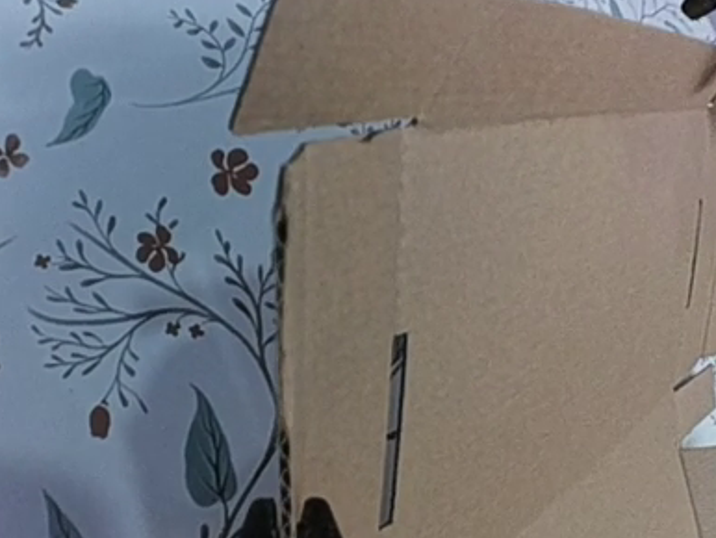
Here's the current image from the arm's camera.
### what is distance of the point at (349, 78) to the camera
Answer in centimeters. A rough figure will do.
I'd say 9 centimeters.

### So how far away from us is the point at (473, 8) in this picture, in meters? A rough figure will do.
0.10 meters.

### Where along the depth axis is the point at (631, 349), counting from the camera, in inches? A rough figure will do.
Its depth is about 9 inches.

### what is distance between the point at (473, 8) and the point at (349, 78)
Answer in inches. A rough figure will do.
About 1 inch apart.

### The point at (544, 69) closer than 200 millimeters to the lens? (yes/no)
Yes.

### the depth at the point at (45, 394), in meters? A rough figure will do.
I'd estimate 0.14 meters.

